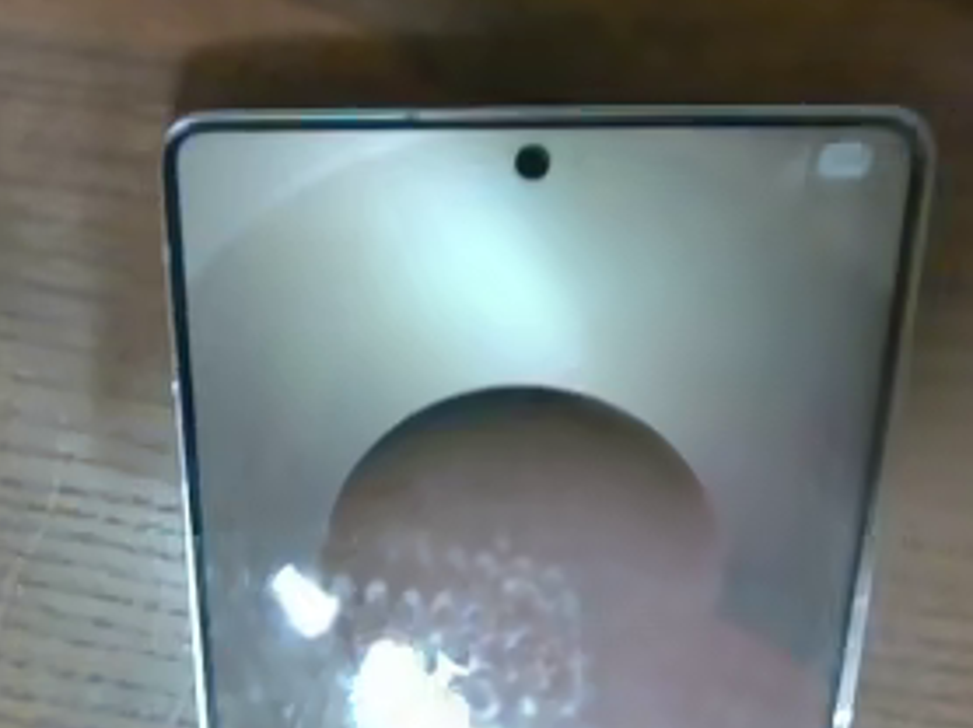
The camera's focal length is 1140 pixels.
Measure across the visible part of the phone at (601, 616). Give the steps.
Actual size: about 8.0 cm
Opposite edges: (194, 616), (862, 616)
Apparent size = 862 - 194 = 668 px
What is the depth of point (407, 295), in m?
0.12
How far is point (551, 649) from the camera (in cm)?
13.4
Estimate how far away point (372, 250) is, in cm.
11.9
